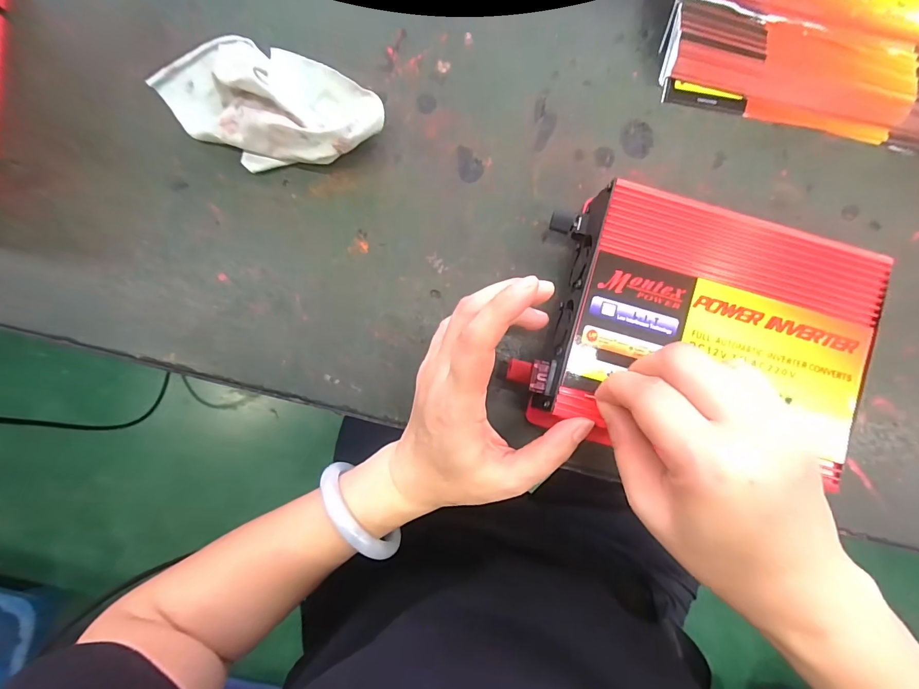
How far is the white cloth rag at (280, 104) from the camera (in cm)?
28.2
